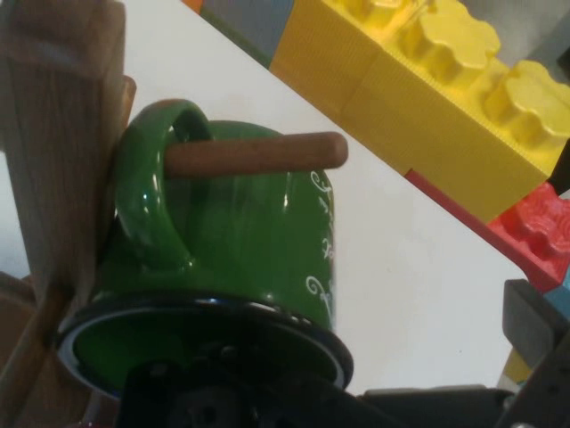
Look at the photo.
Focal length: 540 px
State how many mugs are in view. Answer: One mug
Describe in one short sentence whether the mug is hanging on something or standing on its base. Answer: The mug is hanging by its handle on a wooden peg.
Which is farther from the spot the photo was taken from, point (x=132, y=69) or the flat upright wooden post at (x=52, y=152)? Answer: point (x=132, y=69)
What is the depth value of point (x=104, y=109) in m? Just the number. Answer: 0.117
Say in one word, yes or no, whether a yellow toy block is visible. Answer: Yes
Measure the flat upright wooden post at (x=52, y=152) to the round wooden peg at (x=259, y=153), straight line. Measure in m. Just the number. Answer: 0.048
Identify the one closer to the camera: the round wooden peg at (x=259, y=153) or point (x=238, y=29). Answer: round wooden peg at (x=259, y=153)
